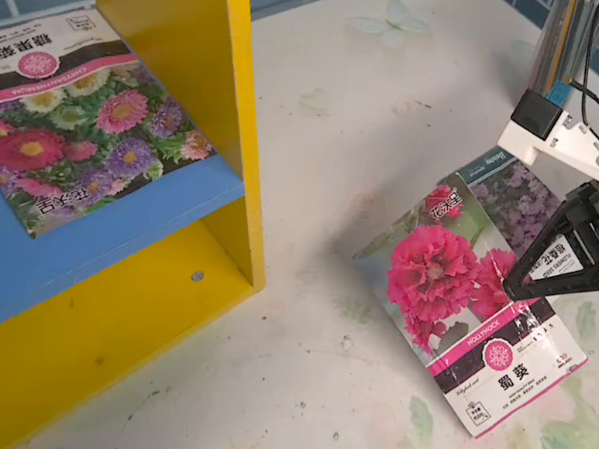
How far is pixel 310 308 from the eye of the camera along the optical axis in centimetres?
47.6

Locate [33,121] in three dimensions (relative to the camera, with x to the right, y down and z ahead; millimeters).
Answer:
(-161, -64, 395)

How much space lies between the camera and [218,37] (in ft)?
0.982

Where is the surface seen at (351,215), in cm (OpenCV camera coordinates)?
(5.5, -0.8, 52.8)

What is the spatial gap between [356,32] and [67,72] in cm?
37.8

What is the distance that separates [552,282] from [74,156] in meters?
0.329

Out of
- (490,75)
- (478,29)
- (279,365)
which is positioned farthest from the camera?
(478,29)

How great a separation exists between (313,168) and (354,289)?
138 millimetres

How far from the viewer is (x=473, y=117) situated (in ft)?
2.011

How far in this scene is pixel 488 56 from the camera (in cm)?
67.6

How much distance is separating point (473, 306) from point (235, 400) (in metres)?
0.194

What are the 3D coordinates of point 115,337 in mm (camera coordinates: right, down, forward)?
(-130, 79, 458)

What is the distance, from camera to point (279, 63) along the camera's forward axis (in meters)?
0.649

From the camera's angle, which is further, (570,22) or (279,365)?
(570,22)

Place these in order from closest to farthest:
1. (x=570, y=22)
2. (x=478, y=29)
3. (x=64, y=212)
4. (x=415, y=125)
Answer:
(x=64, y=212)
(x=570, y=22)
(x=415, y=125)
(x=478, y=29)

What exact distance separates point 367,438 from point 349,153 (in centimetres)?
27.7

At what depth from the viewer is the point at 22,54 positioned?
42.8cm

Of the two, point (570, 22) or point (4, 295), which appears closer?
point (4, 295)

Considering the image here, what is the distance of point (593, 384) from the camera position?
0.430m

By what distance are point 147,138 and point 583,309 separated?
406 millimetres

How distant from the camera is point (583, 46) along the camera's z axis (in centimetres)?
52.3

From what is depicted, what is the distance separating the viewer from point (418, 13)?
72.0 cm

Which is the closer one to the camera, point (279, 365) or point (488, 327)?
point (488, 327)
